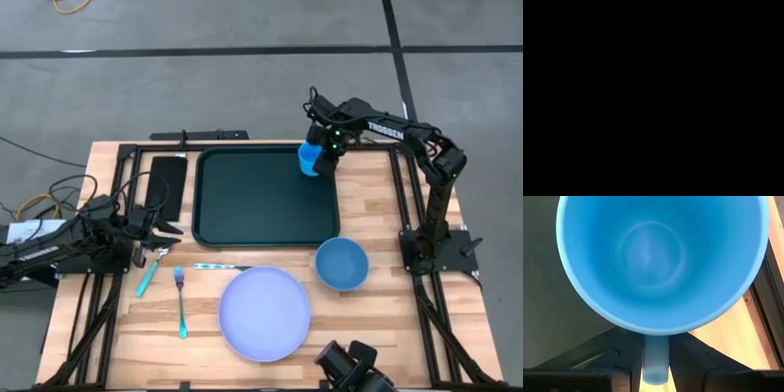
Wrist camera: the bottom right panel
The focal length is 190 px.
<question>The empty cup at <659, 254>, left or right of the fingertips, and how much? Give it in millimeters.</question>
<answer>6 right</answer>
<question>How far is the empty cup at <659, 254> beyond where the jaws currently end, along the gripper axis? Give it in millimeters. Digits only.</question>
<answer>47</answer>
<question>how about the empty cup at <659, 254>, up or down from the tool axis in the gripper cam?</question>
<answer>up</answer>
